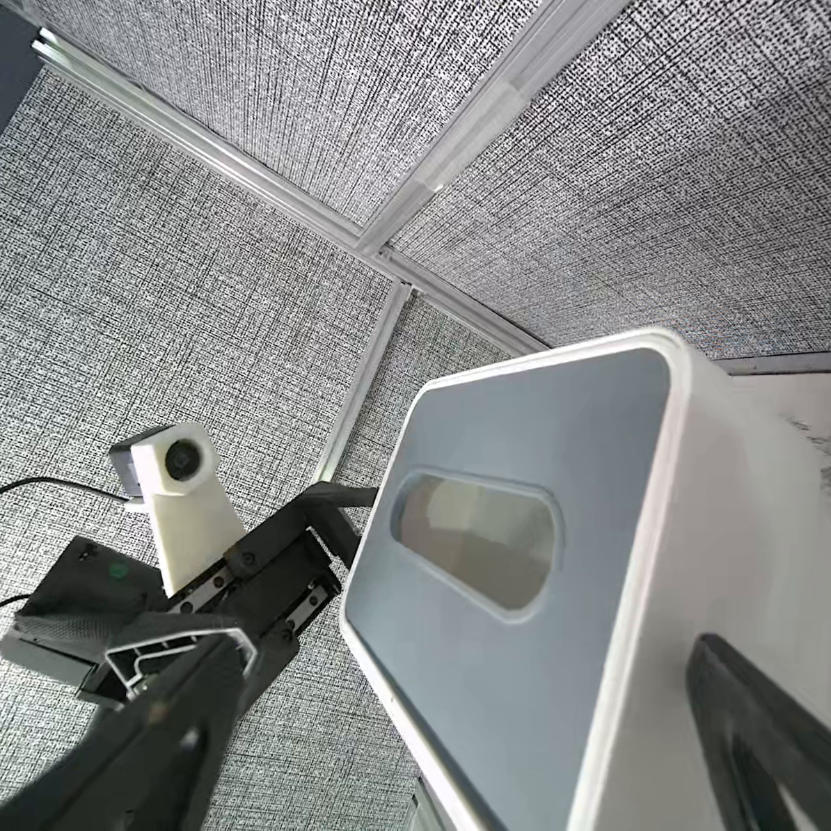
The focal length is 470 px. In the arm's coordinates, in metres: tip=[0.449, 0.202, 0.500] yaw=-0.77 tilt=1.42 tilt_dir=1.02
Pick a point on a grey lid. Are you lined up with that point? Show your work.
Grey lid: at (493, 672)
Spot straight below the gripper: (561, 697)
Gap right in the picture ≈ -0.024 m
Gap up in the picture ≈ 0.012 m
Picture right, in the arm's axes = (cos(yaw), sin(yaw)) = (cos(-0.77), sin(-0.77)) = (0.718, -0.696)
Picture up, in the arm's axes = (-sin(yaw), cos(yaw)) = (0.696, 0.718)
Move = gap right × picture right + gap up × picture up = -0.024 × (0.718, -0.696) + 0.012 × (0.696, 0.718) = (-0.009, 0.025) m
Goal = tip + move = (0.449, 0.202) + (-0.009, 0.025) = (0.440, 0.227) m
Length of the move = √((-0.009)² + 0.025²) = 0.027 m
Lined up (within 0.02 m)? 0.027 ≥ 0.02, so no
